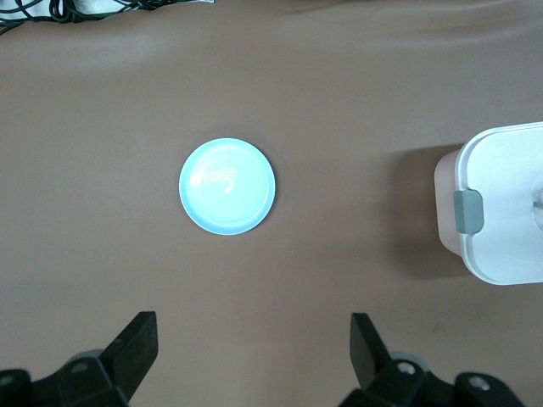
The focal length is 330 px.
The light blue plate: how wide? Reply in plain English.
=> About 184 mm.
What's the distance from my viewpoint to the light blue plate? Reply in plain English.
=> 639 mm from the camera.
